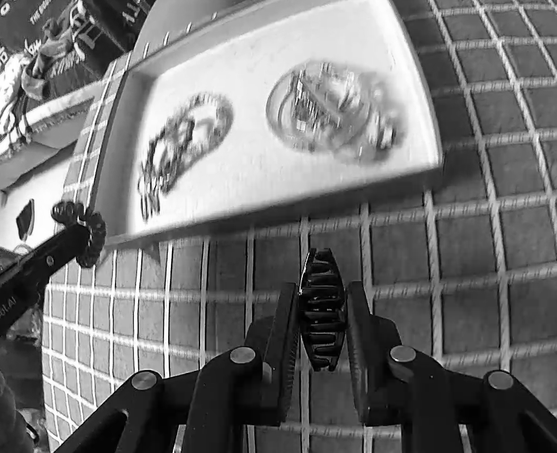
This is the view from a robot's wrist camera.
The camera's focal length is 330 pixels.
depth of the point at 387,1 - 7.6 inches
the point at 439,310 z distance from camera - 6.3 inches
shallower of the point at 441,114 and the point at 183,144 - the point at 441,114
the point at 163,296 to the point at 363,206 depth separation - 2.2 inches
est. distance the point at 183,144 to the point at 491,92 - 9.7 inches
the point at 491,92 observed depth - 6.7 inches
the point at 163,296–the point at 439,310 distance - 8.0 inches
